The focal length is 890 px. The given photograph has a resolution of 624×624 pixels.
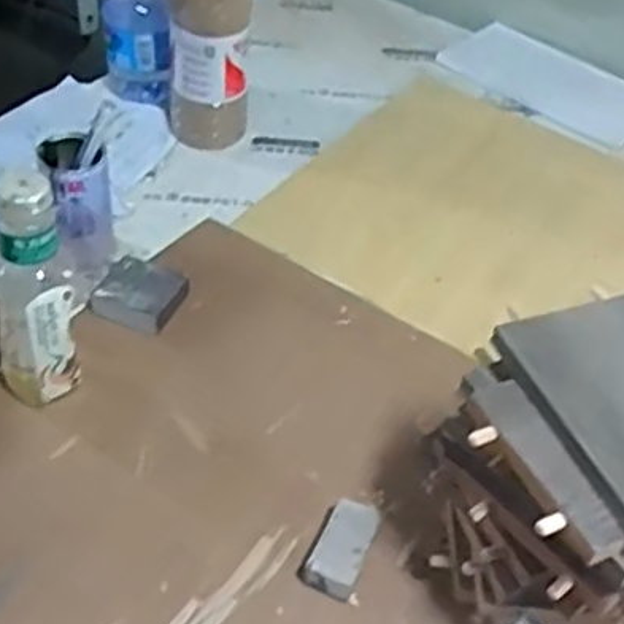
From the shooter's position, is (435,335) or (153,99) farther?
(153,99)

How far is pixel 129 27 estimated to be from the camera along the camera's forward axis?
110.9cm

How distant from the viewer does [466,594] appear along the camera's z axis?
620 millimetres

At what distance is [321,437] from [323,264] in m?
0.22

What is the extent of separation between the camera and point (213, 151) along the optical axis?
1074mm

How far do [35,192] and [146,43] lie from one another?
0.51m

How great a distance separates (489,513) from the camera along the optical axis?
1.834 feet

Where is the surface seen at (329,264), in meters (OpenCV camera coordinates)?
(0.018, -0.048, 0.910)

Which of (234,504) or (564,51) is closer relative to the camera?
(234,504)

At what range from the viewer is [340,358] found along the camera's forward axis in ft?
2.70

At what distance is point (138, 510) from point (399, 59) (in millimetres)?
822

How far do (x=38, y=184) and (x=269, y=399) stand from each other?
0.884ft

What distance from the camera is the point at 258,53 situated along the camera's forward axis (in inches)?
48.03

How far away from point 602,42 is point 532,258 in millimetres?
498

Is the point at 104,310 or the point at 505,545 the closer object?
the point at 505,545

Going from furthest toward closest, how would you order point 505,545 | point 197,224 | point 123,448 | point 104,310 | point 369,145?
1. point 369,145
2. point 197,224
3. point 104,310
4. point 123,448
5. point 505,545

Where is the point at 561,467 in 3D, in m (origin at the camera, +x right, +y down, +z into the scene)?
(0.139, 0.087, 0.499)

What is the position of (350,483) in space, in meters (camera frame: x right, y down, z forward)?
(0.031, 0.139, 0.722)

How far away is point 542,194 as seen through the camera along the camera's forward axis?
104.6cm

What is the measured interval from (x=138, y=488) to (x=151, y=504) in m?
0.02

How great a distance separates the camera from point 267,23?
1.28m

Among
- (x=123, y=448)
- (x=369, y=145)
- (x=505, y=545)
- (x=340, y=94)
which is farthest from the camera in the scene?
(x=340, y=94)

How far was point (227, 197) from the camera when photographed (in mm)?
1018
